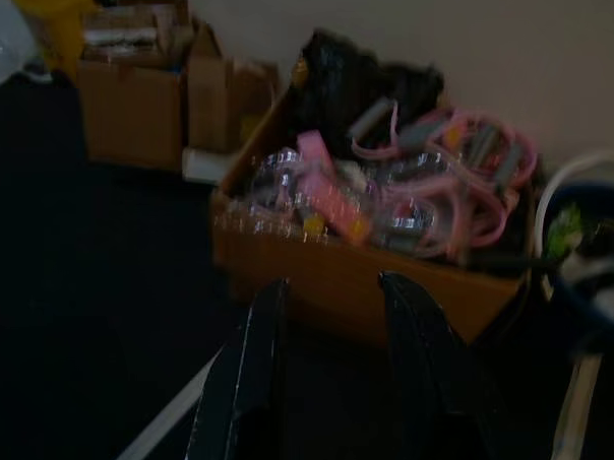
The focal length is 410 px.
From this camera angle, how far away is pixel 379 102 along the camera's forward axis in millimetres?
783

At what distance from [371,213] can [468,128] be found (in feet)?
0.810

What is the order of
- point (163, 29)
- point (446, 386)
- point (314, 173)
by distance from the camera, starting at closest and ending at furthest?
point (446, 386) → point (314, 173) → point (163, 29)

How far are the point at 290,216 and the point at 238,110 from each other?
0.465 meters

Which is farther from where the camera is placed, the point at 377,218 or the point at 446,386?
the point at 377,218

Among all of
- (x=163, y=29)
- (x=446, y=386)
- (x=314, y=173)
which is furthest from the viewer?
(x=163, y=29)

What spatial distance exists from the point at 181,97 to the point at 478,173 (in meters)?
0.687

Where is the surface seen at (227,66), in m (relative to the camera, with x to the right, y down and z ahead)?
(-0.181, -0.372, 0.943)

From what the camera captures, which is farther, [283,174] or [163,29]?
[163,29]

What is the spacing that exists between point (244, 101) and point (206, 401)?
1.004 m

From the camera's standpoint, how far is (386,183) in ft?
2.350

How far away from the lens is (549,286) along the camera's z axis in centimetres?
66.1

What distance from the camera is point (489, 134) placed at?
0.728 meters

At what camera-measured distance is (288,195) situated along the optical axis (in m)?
0.644

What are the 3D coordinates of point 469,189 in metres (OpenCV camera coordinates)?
(0.265, -0.067, 0.683)

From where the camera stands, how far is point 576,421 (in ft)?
2.623

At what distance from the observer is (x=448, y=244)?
629 millimetres

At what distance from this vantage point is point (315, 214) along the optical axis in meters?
0.620

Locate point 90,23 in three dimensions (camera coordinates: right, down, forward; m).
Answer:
(-0.496, -0.474, 0.953)

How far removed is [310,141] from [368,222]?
0.608 feet

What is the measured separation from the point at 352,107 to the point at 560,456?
0.744 meters

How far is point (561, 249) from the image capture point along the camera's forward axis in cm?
70.2
